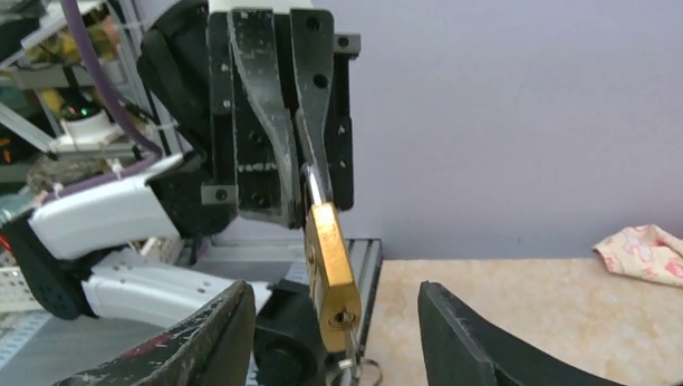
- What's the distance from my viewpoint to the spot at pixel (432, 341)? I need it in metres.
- I'd say 0.120 m.
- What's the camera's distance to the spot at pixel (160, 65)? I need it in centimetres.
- 32.0 cm.
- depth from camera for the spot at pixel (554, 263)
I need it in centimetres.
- I'd estimate 65.3 cm.
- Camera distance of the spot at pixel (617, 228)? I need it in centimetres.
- Roughly 67.1 cm from the viewpoint.
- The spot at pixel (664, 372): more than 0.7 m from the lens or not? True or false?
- False
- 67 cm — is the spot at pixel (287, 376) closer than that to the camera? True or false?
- True
